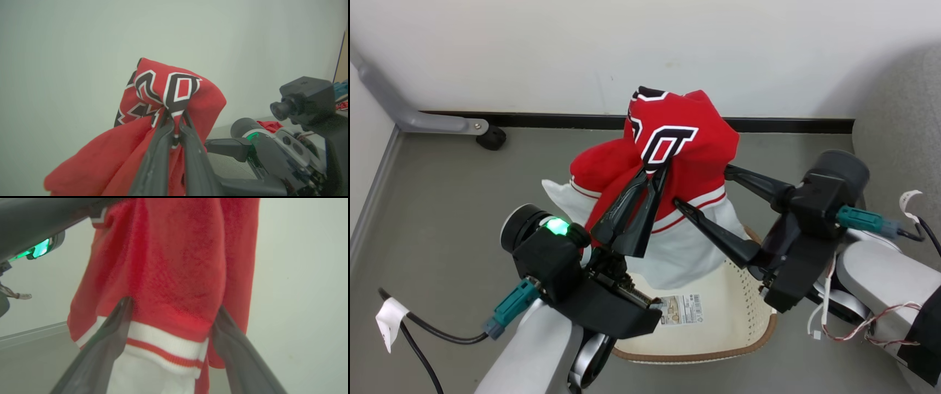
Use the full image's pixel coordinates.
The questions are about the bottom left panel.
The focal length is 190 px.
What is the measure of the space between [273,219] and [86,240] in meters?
0.58

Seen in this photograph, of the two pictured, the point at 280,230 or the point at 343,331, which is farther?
the point at 280,230

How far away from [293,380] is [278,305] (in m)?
0.23

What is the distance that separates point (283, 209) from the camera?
474mm

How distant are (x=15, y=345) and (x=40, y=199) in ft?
2.44

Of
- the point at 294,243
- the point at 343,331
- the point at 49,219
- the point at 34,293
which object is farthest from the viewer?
the point at 34,293

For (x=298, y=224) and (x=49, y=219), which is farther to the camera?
(x=298, y=224)

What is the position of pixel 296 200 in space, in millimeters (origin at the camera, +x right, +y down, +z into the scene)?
(305, -238, 443)

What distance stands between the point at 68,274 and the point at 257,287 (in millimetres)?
631

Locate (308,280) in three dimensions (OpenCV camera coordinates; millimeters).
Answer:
(340, -39, 454)

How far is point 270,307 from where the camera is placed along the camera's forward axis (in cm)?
55.6

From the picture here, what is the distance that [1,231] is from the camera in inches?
2.77

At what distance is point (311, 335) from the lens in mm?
468

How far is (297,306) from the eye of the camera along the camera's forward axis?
19.21 inches

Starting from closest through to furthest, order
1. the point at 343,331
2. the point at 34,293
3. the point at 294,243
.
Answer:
the point at 343,331 → the point at 294,243 → the point at 34,293

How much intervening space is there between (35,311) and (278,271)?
78.7 centimetres

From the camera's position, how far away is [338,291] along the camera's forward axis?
0.40 metres

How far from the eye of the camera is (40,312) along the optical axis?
626 millimetres

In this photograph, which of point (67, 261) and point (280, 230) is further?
point (67, 261)

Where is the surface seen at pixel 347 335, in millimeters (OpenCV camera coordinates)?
(396, 91, 398)

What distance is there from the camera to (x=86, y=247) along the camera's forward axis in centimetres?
62.7

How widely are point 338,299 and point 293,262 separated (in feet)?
0.45

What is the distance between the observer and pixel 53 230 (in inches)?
3.11
